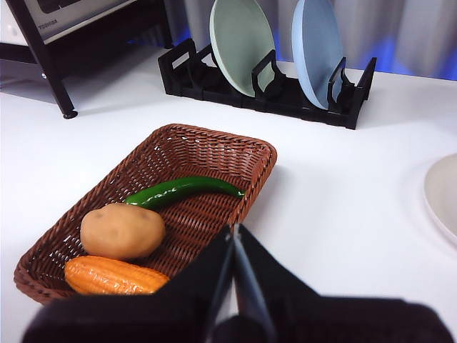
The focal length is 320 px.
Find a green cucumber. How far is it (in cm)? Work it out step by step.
Location: (182, 191)
Endpoints: (123, 201), (232, 184)
Span in pixels = √((232 - 123)² + (201 - 184)²) = 110 px
True span ≈ 14.3 cm
Depth = focal length · true span / span in pixels = 320 · 14.3 / 110 = 41.6 cm
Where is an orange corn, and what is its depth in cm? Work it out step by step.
Location: (115, 276)
Endpoints: (64, 275), (165, 275)
Span in pixels = 165 - 64 = 101 px
True span ≈ 10.5 cm
Depth = focal length · true span / span in pixels = 320 · 10.5 / 101 = 33.3 cm
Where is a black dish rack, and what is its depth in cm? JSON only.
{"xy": [264, 88], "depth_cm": 66.2}
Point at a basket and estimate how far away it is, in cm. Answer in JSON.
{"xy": [215, 146], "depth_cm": 47.8}
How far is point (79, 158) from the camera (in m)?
0.56
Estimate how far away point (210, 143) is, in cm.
47.9
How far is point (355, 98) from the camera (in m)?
0.54
